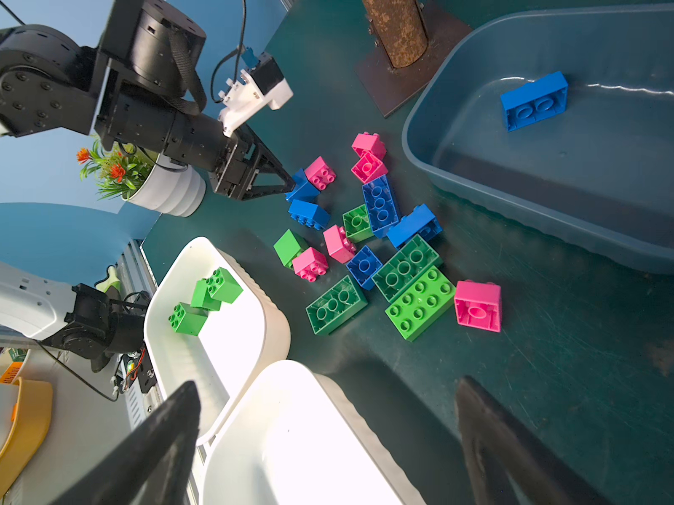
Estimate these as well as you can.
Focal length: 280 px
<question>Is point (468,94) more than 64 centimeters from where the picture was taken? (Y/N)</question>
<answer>N</answer>
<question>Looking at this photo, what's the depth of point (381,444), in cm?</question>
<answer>26 centimeters</answer>
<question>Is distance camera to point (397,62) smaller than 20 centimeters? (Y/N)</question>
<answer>N</answer>
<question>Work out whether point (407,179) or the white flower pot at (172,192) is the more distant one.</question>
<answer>the white flower pot at (172,192)</answer>
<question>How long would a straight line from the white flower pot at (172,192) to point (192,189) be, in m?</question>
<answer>0.04 meters</answer>
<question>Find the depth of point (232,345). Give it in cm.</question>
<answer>40 centimeters</answer>
